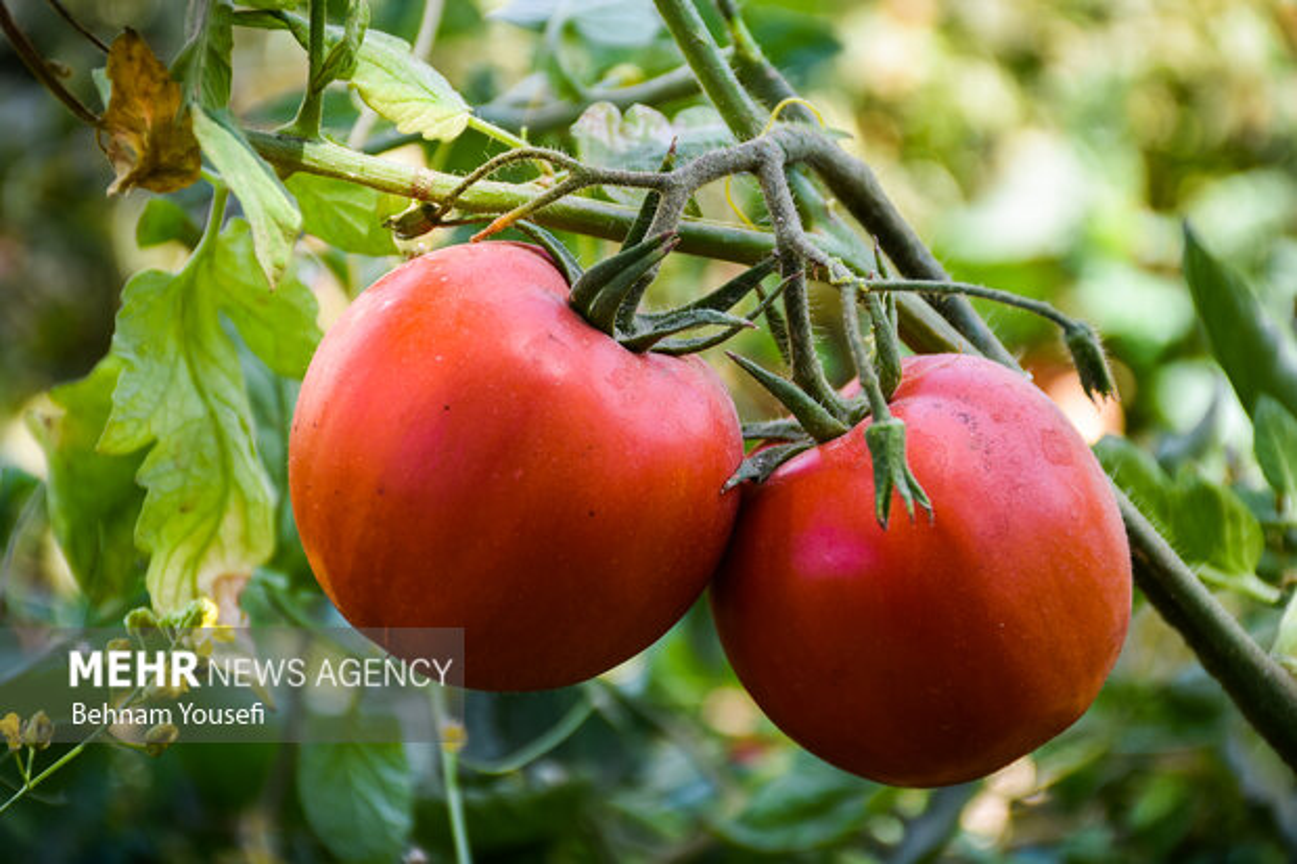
### Which of the ripe tomato @ 507,469 and the green leaf @ 199,413 is at the greater distance from the camera?
the green leaf

### The dry brown leaf @ 147,122 from the green stem @ 971,291, distance?
14.8cm

### Measure the tomato cluster @ 641,526 to the green leaf @ 199,413, straight line.
10.9cm

### Find the distance between the dry brown leaf @ 147,122 and the camera.
34.3cm

### The ripe tomato @ 507,469 is how far from the spot at 394,593?
3.1cm

